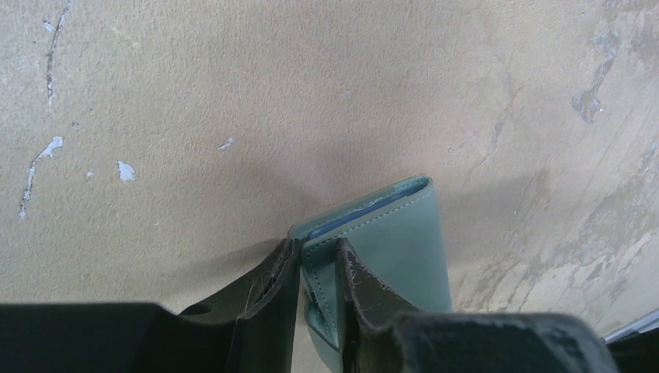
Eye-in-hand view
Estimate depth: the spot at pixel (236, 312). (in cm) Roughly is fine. 7
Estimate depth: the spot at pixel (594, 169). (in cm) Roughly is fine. 25
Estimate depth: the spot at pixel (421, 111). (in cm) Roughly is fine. 17
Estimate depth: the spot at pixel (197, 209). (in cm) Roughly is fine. 13
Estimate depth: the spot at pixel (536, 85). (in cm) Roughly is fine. 20
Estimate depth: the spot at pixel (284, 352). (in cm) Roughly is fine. 10
